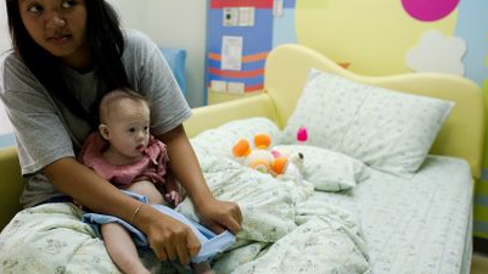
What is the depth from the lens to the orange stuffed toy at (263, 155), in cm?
169.4
